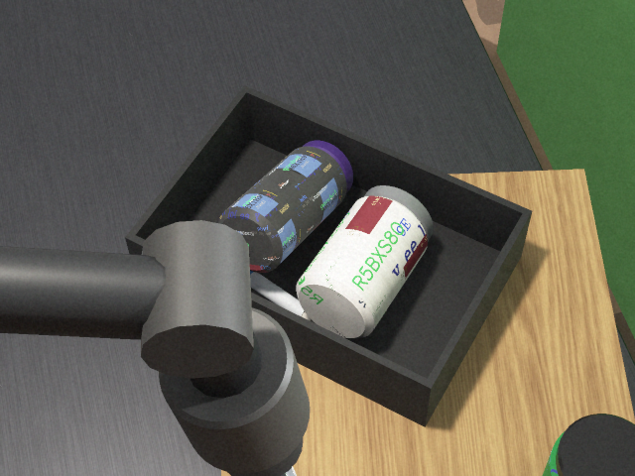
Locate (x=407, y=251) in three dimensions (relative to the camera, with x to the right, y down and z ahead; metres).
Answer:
(0.079, 0.012, 1.055)

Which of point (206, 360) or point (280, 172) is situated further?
point (280, 172)

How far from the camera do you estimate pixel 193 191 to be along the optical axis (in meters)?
1.13

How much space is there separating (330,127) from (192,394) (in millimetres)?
531

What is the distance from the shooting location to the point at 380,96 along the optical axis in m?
1.24

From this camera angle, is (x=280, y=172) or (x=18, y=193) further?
(x=18, y=193)

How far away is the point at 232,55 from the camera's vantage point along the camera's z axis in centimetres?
127.3

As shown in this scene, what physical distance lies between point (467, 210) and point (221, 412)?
53.2 centimetres

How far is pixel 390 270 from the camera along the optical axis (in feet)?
3.41

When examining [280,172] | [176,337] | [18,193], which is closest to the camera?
[176,337]

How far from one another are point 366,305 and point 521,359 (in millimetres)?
158

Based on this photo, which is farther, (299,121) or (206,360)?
(299,121)

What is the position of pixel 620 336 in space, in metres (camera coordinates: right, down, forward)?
(0.273, 0.089, 1.081)

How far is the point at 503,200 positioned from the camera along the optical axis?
3.521 ft

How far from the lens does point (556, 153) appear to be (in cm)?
203.9

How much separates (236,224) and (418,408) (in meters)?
0.22

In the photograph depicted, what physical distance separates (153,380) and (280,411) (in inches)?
17.68

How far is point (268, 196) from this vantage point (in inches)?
41.23

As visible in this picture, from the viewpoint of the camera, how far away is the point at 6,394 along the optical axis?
3.468 feet

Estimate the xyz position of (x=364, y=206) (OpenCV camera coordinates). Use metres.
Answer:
(0.042, -0.028, 1.070)

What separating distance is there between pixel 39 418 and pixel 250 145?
34.3cm

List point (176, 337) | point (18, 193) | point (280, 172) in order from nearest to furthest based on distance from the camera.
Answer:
1. point (176, 337)
2. point (280, 172)
3. point (18, 193)

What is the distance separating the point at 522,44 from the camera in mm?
2076
